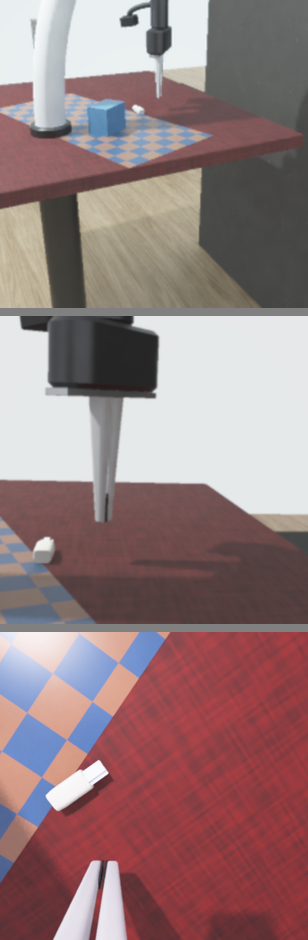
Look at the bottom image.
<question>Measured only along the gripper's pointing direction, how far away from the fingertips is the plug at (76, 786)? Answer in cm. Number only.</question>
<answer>2.3</answer>
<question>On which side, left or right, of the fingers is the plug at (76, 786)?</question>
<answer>left</answer>
